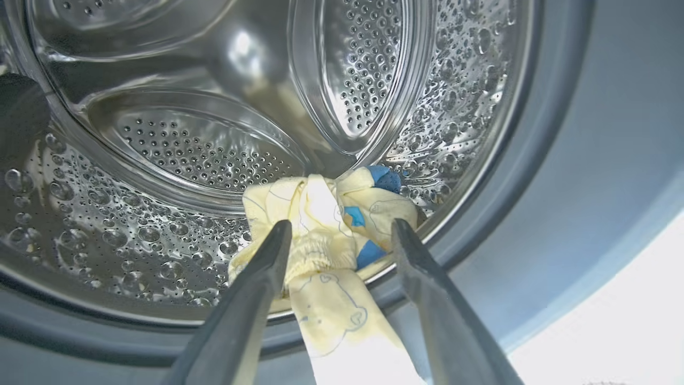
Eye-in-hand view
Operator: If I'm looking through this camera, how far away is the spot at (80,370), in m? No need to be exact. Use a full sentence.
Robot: Looking through the camera, the spot at (80,370) is about 0.13 m away.
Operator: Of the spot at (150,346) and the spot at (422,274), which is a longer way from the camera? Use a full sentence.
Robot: Between the spot at (150,346) and the spot at (422,274), the greater distance from the camera belongs to the spot at (150,346).
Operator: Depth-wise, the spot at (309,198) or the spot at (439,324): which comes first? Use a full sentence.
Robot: Of the spot at (309,198) and the spot at (439,324), the shallower in depth is the spot at (439,324).
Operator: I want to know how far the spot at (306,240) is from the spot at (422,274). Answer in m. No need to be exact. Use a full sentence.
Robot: A string stretched from the spot at (306,240) to the spot at (422,274) would measure 0.22 m.
